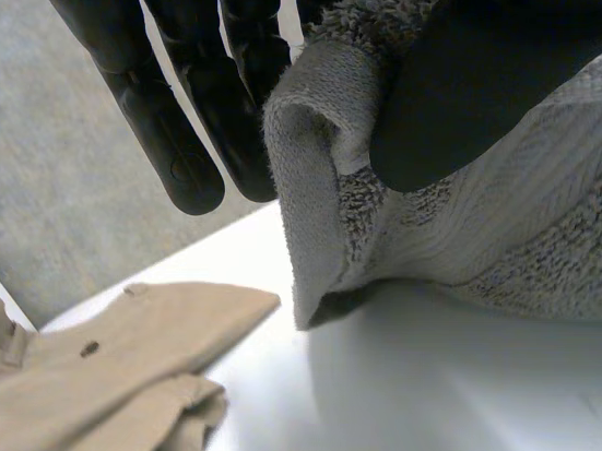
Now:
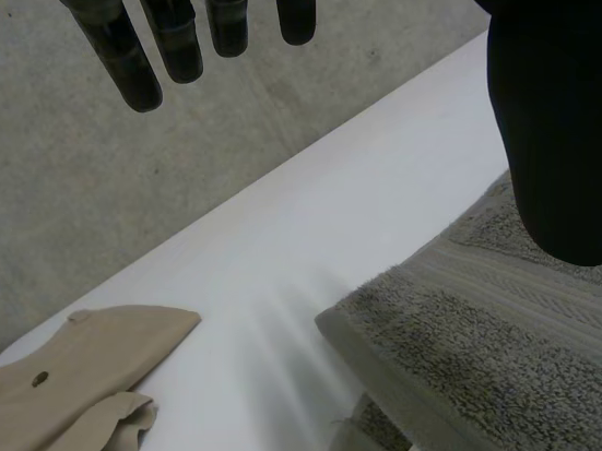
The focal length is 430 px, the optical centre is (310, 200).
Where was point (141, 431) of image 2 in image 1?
[207, 428]
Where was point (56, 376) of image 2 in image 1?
[108, 348]
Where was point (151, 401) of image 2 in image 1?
[222, 390]
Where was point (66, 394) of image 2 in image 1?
[118, 369]
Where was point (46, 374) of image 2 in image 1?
[97, 345]
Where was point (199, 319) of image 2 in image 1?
[278, 302]
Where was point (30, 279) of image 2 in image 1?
[90, 246]
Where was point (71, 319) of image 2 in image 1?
[128, 291]
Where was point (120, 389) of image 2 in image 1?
[183, 371]
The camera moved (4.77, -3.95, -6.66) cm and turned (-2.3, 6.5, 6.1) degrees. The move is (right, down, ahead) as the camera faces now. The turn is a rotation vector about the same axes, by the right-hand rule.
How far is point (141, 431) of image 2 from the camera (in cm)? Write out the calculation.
Match in image 1: (207, 428)
Lens distortion: small
Corrected for the turn = (207, 428) rotated by (2.3, -6.5, -6.1) degrees = (181, 425)
Disparity in x = 181 - 141 = 40 px
Pixels from centre = 181 - 310 = -129 px
Depth = (focal length * move right - pixels from centre * move ahead) / disparity = (430 * 4.77 - (-129) * (-6.66)) / 40 = (2051.1 - 859.14) / 40 = 1191.96 / 40 = 29.8 cm
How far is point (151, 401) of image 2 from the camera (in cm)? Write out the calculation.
Match in image 1: (222, 390)
Lens distortion: small
Corrected for the turn = (222, 390) rotated by (2.3, -6.5, -6.1) degrees = (192, 385)
Disparity in x = 192 - 151 = 41 px
Pixels from centre = 192 - 310 = -118 px
Depth = (focal length * move right - pixels from centre * move ahead) / disparity = (430 * 4.77 - (-118) * (-6.66)) / 41 = (2051.1 - 785.88) / 41 = 1265.22 / 41 = 30.9 cm
